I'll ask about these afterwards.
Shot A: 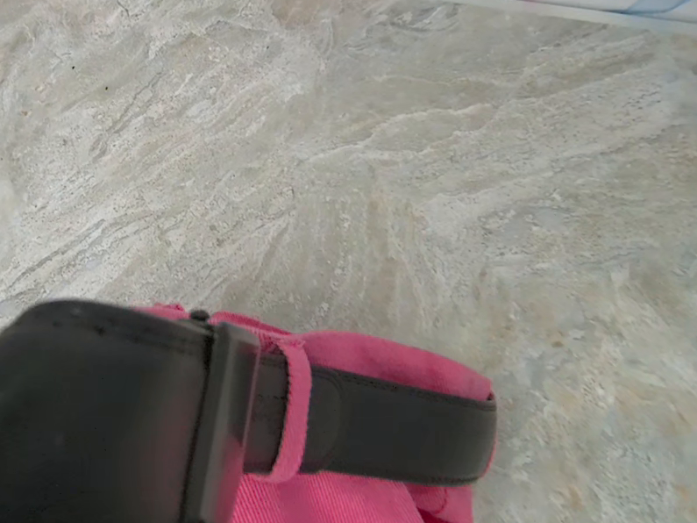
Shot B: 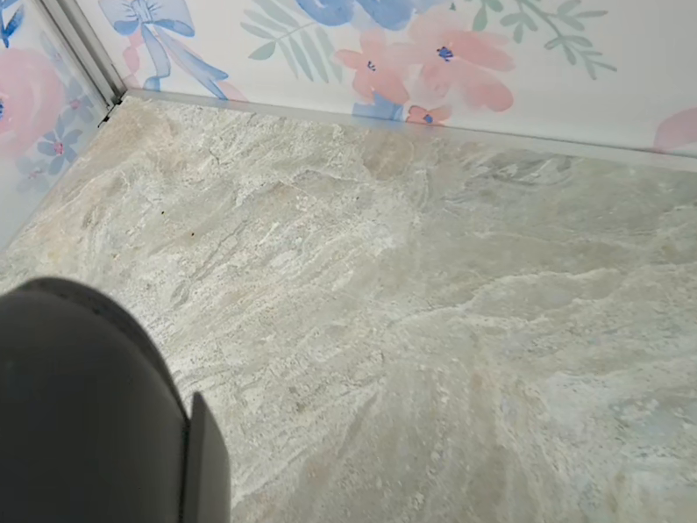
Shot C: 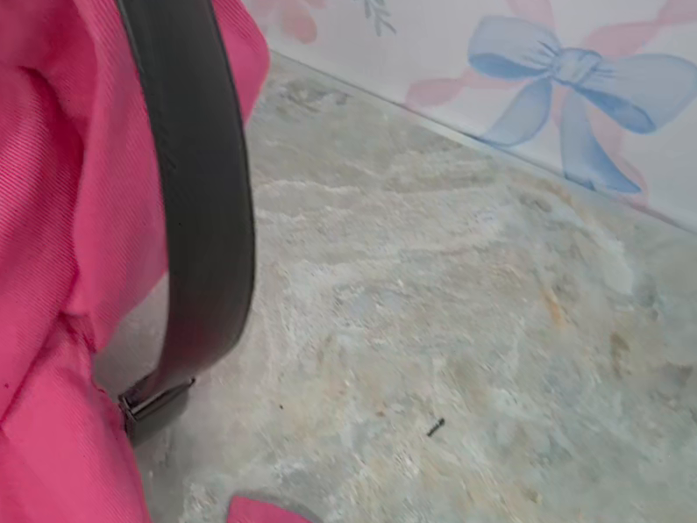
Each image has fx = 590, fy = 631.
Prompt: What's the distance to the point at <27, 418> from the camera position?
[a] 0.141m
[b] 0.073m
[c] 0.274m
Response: c

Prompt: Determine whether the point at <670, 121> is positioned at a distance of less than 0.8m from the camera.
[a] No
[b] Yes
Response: b

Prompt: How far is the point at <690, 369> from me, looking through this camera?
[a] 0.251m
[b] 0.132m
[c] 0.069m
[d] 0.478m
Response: d

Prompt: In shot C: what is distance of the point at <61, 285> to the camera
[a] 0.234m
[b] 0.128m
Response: a

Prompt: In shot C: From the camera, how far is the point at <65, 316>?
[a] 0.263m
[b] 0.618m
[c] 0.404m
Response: a

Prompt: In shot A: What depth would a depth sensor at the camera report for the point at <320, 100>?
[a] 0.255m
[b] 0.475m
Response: b

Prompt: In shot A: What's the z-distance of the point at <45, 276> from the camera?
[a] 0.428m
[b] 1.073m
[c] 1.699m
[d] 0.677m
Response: a

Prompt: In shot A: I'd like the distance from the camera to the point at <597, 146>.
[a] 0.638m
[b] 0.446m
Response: b

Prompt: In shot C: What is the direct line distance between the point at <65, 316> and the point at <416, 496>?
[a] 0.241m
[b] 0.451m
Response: a

